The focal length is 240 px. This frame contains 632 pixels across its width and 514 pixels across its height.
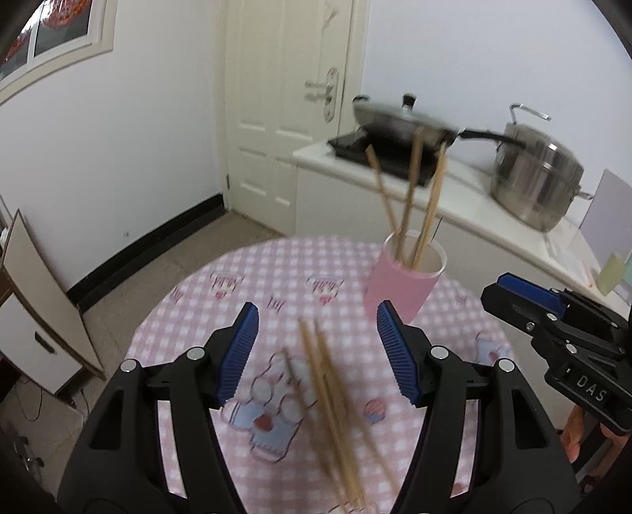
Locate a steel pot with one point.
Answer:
[537,174]

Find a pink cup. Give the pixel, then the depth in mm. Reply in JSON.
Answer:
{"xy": [399, 285], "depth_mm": 265}

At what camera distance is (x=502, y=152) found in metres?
0.483

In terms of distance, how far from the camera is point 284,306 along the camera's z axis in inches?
13.07

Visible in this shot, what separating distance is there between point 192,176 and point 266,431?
5.362 ft

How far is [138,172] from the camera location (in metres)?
1.100

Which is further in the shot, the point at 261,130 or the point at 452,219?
the point at 261,130

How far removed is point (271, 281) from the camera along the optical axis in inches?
14.39

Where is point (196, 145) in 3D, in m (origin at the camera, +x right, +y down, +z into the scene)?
(-0.798, -0.647, 1.373)

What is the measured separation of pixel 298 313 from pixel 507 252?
1.471 ft

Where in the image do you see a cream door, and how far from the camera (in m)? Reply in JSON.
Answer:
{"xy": [288, 118], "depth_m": 1.119}

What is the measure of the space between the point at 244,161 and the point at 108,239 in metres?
1.011

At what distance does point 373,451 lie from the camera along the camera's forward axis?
184 millimetres

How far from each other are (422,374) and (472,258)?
0.505m

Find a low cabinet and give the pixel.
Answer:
[36, 316]

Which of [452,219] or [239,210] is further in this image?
[239,210]

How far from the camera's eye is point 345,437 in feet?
0.649

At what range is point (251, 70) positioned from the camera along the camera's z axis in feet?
3.475

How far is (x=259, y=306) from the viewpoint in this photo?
327 millimetres

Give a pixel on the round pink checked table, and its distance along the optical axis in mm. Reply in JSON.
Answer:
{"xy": [237, 285], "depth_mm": 352}

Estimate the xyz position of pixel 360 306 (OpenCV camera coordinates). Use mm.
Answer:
(61, 90, 342)
